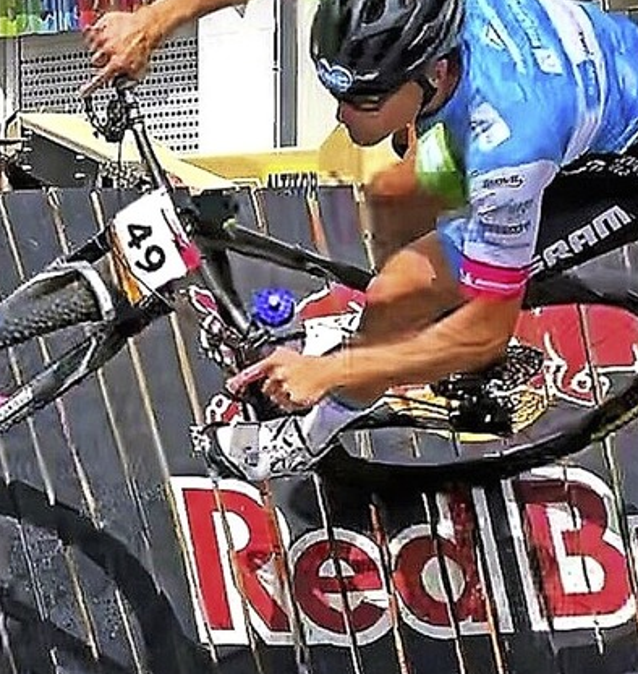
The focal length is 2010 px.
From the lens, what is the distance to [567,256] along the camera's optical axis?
238 inches

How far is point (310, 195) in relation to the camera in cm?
681

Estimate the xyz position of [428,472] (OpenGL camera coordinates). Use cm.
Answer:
(36, -45, -664)

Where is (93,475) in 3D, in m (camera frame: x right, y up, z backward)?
(-0.71, -0.44, -6.29)

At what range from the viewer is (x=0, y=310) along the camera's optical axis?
5.62m

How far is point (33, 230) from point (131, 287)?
98cm

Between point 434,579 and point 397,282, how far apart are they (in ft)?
4.40

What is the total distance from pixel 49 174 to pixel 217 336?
27.7 ft

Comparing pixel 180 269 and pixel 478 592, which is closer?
pixel 180 269

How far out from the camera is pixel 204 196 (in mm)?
6281

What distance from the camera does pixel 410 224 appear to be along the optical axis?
641cm

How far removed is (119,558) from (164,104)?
12055mm

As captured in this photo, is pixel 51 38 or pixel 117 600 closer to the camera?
pixel 117 600

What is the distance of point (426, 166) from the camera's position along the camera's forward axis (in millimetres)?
5871

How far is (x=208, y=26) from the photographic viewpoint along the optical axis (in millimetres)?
17397

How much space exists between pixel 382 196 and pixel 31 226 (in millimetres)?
1157

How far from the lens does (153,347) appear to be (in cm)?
656

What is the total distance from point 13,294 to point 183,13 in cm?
97

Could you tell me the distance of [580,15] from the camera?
550 centimetres

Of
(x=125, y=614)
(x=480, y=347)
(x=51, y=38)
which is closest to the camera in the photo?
(x=480, y=347)

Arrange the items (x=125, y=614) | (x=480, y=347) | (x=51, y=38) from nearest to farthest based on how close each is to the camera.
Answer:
(x=480, y=347) < (x=125, y=614) < (x=51, y=38)

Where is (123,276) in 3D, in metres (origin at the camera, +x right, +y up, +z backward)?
(-0.55, 0.17, -5.61)

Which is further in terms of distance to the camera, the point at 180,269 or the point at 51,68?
the point at 51,68
